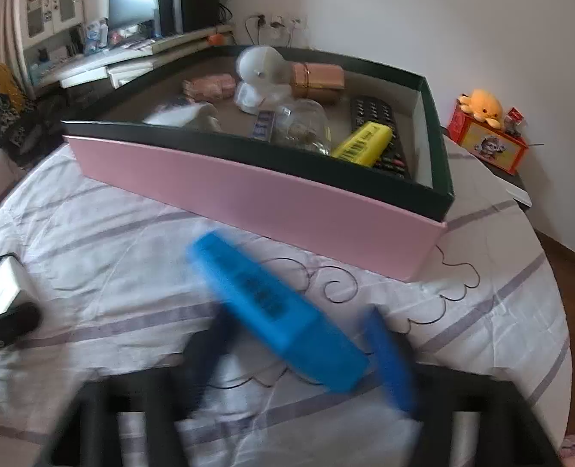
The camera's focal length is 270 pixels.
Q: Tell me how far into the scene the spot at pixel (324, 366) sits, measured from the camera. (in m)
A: Its depth is about 0.089 m.
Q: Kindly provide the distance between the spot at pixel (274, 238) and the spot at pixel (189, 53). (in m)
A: Just about 1.073 m.
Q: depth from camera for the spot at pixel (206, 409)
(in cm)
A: Roughly 8.6 cm.
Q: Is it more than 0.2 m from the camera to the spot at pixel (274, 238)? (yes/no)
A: no
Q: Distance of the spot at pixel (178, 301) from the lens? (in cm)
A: Looks like 11.9 cm.
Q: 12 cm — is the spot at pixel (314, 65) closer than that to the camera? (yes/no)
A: no
